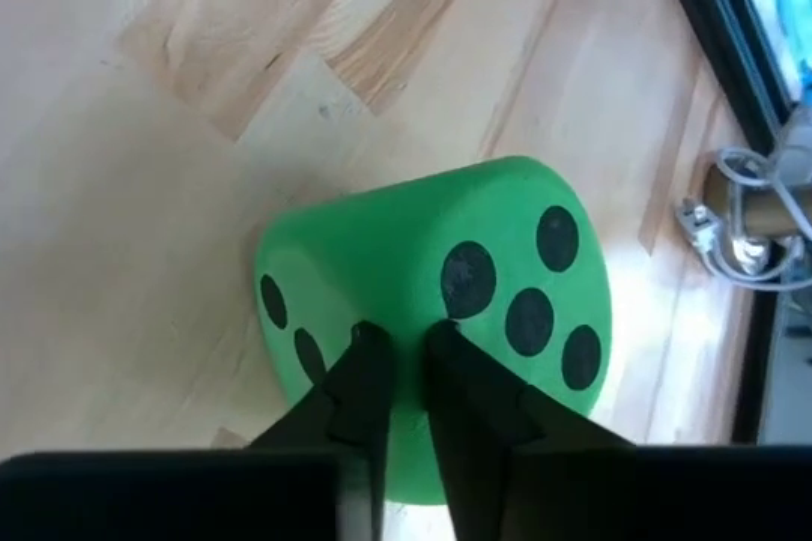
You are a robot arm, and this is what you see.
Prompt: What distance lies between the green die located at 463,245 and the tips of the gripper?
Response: 2.6 centimeters from the fingertips.

